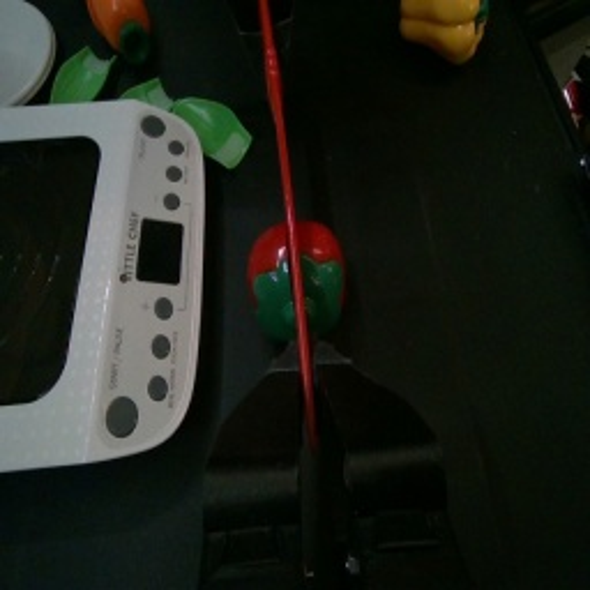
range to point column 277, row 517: 0.071 m
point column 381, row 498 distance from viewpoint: 0.072 m
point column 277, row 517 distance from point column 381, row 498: 0.021 m
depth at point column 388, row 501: 0.072 m
